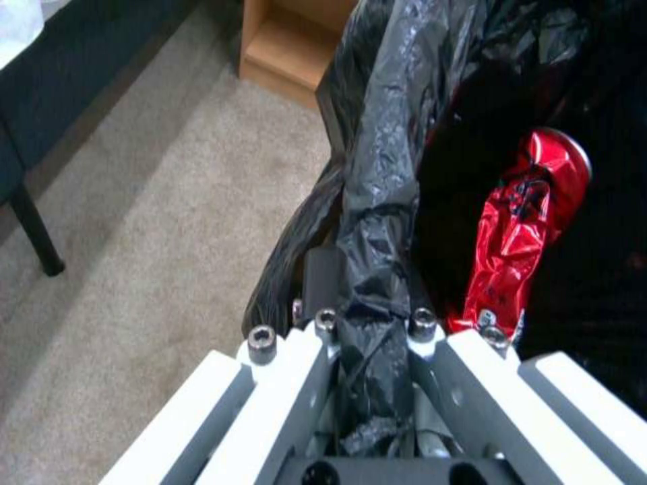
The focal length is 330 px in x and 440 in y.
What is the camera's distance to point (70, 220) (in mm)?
626

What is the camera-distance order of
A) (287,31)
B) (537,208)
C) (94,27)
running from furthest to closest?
(287,31), (94,27), (537,208)

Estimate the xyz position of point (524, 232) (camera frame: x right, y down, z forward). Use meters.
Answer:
(0.124, -0.003, 0.200)

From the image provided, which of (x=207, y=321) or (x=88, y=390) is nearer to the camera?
(x=88, y=390)

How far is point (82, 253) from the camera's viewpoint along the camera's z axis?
60.5cm

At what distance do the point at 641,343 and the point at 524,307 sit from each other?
0.182 feet

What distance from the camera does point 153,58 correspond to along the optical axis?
0.909 m

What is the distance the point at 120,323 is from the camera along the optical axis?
0.569 meters

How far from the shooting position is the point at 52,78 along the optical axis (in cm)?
43.6

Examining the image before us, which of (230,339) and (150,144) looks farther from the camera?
(150,144)

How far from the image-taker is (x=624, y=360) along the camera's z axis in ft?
0.600

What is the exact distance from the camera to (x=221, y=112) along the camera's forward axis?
2.915 ft

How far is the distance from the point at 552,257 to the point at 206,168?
728 mm

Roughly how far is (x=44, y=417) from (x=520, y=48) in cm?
65.3

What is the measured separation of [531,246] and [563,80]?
7.2 cm

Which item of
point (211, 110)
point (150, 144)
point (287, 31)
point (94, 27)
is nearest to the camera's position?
point (94, 27)

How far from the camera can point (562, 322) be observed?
0.687ft

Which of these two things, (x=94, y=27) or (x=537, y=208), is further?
(x=94, y=27)

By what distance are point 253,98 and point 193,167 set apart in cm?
27.6

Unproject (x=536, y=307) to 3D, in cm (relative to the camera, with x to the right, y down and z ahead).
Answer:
(14.5, 3.4, 22.0)

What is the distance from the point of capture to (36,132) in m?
0.435

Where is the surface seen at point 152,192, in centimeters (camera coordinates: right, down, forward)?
(-36.5, -7.7, 70.9)

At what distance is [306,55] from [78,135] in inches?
24.74
